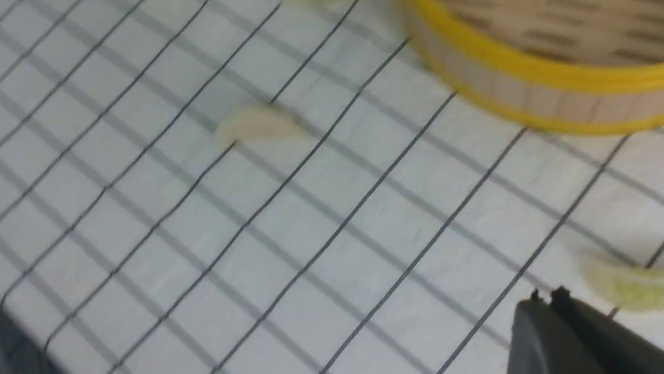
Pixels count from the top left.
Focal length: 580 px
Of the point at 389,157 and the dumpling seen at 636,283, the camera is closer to the dumpling seen at 636,283.
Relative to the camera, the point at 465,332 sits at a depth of 12.6 in.
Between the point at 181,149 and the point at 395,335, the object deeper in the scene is the point at 181,149.
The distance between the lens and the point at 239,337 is 13.5 in.
